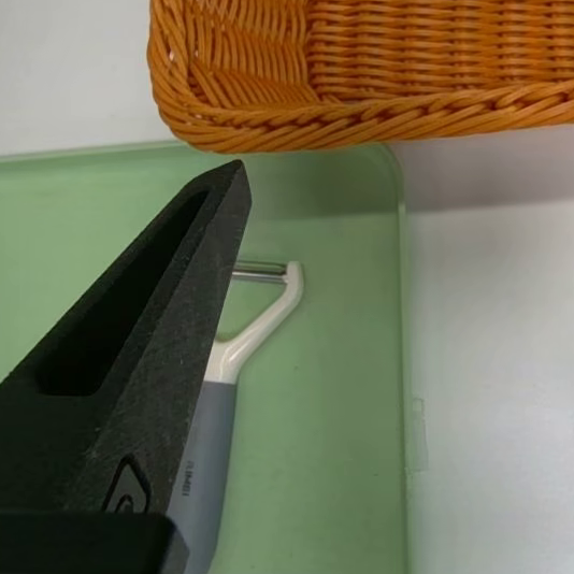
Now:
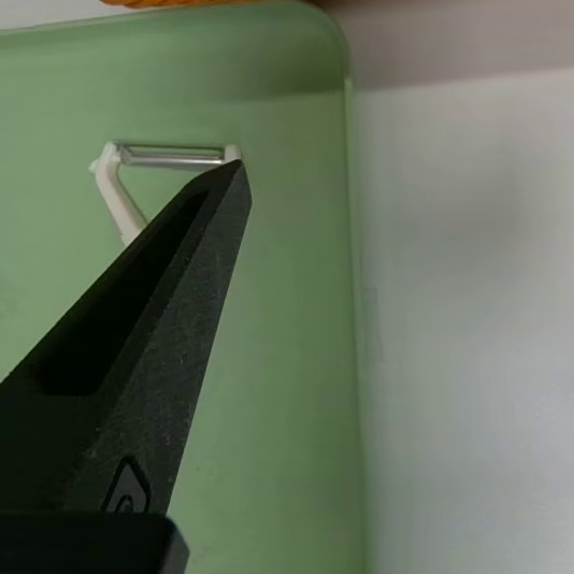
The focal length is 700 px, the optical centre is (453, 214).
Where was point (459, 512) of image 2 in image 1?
out of view
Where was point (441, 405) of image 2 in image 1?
[484, 515]
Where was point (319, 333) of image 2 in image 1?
[371, 441]
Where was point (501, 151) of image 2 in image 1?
[542, 273]
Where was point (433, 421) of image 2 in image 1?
[476, 531]
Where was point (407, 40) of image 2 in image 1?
[457, 167]
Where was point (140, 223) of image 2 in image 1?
hidden
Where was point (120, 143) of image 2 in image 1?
hidden
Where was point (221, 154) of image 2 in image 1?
[284, 269]
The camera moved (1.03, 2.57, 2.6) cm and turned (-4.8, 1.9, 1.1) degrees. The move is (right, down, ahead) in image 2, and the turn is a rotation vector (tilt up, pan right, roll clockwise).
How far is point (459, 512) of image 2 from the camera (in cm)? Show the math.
In image 1: out of view, so can't triangulate
Depth ≈ 27.1 cm
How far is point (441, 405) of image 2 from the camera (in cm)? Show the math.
In image 1: (484, 515)
Lens distortion: small
With the camera's turn undone = (484, 515) rotated by (4.8, -1.9, -1.1) degrees = (465, 447)
Parallax in y = 447 - 405 = 42 px
Pixels from centre = 447 - 214 = 233 px
Depth = (focal length × move down - pixels from centre × move ahead) / parallax = (700 × 2.57 - 233 × 2.6) / 42 = (1799 - 605.8) / 42 = 1193.2 / 42 = 28.4 cm
